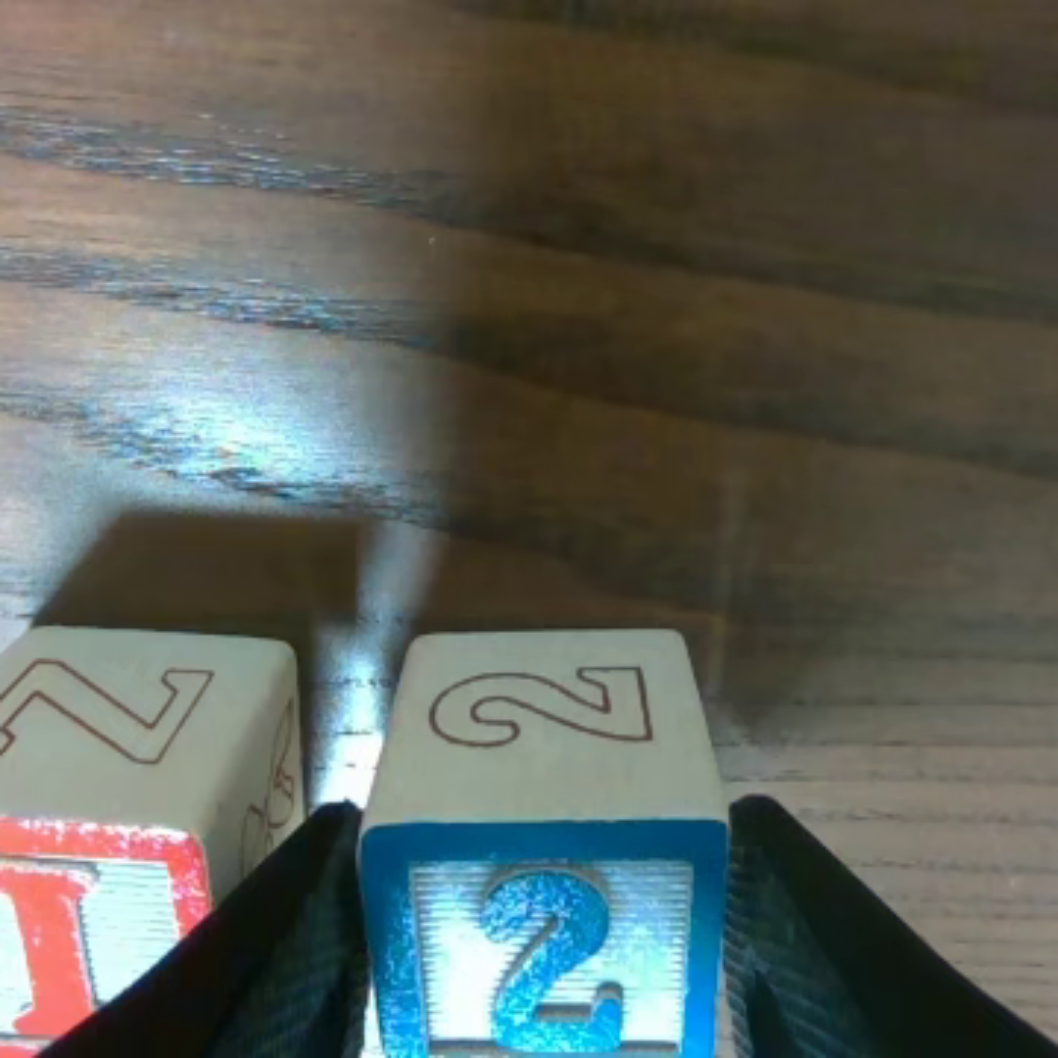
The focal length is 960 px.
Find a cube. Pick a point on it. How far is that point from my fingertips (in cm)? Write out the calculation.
Where the fingertips would meet: at (533, 875), depth ≈ 9.5 cm
Cube: at (548, 803), depth ≈ 7.8 cm
Forward = object depth − fingertip depth = 7.8 − 9.5 = -1.7 cm
Right of the fingertips ≈ 0.1 cm
Down from the fingertips ≈ -1.2 cm
Straight-line distance = √(forward² + right² + down²) = √((-1.7)² + 0.1² + (-1.2)²) = 2.1 cm
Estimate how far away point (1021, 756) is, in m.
0.108
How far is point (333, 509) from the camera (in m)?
0.097
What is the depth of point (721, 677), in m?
0.104
